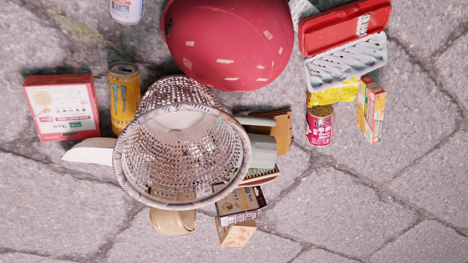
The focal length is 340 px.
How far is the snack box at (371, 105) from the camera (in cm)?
81.5
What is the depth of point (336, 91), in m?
0.74
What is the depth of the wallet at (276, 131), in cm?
82.3
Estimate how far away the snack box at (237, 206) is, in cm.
88.8
